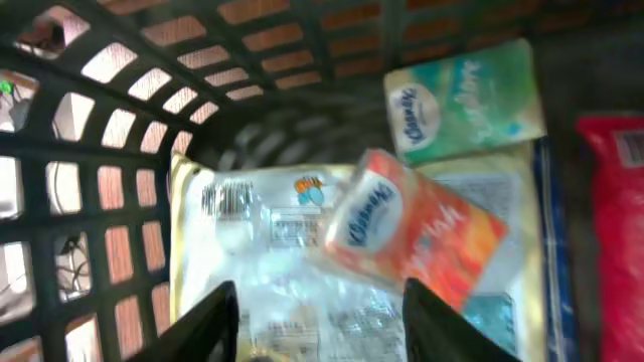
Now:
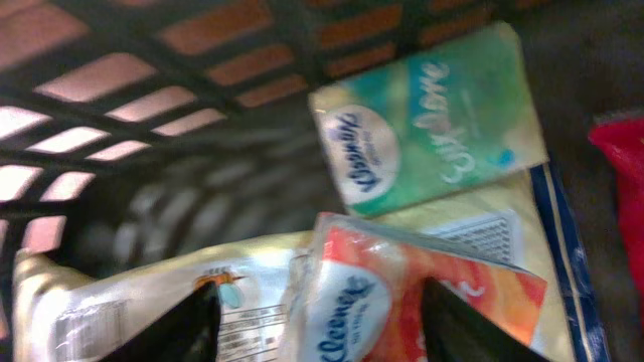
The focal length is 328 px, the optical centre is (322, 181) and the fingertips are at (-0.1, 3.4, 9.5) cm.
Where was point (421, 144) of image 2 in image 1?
[456, 113]
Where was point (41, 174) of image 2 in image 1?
[195, 100]
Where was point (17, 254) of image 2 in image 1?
[172, 150]
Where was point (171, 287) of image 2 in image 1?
[279, 181]
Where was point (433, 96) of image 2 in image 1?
[468, 81]
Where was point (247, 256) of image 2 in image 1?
[329, 173]
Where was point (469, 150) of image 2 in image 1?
[489, 121]
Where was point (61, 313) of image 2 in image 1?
[210, 185]
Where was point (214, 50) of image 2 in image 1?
[339, 31]
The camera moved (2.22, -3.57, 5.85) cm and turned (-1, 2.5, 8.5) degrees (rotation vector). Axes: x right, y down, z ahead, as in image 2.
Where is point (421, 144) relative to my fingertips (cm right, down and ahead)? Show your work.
In image 1: (456, 113)
Lens distortion: small
Corrected for the turn = (456, 113) rotated by (1, -2.5, -8.5) degrees = (428, 90)
Shift in y = 90 - 144 = -54 px
Pixels from centre = 90 - 181 = -91 px
Depth = (focal length × move down - pixels from centre × move ahead) / shift = (328 × (-3.57) - (-91) × 5.85) / (-54) = (-1170.96 - (-532.35)) / (-54) = -638.61 / (-54) = 11.8 cm
Right of the camera = (x - centre x) × depth / focal length = (421 - 322) × 11.8 / 328 = 3.6 cm
Down from the camera = (y - centre y) × depth / focal length = (144 - 181) × 11.8 / 328 = -1.3 cm
Offset = (right, down, depth) - fingertips = (3.6, -1.3, 11.8) - (-0.1, 3.4, 9.5) = (3.7, -4.7, 2.3) cm
Between the fingers? no
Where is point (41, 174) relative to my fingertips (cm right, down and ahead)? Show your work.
In image 1: (195, 100)
Lens distortion: small
Corrected for the turn = (195, 100) rotated by (1, -2.5, -8.5) degrees = (166, 114)
Shift in x = 166 - 41 = 125 px
Pixels from centre = 166 - 322 = -156 px
Depth = (focal length × move right - pixels from centre × move ahead) / shift = (328 × 2.22 - (-156) × 5.85) / 125 = (728.16 - (-912.6)) / 125 = 1640.76 / 125 = 13.1 cm
Right of the camera ≈ -11.4 cm
Down from the camera ≈ -0.3 cm
Offset = (right, down, depth) - fingertips = (-11.4, -0.3, 13.1) - (-0.1, 3.4, 9.5) = (-11.3, -3.7, 3.6) cm
Between the fingers? no
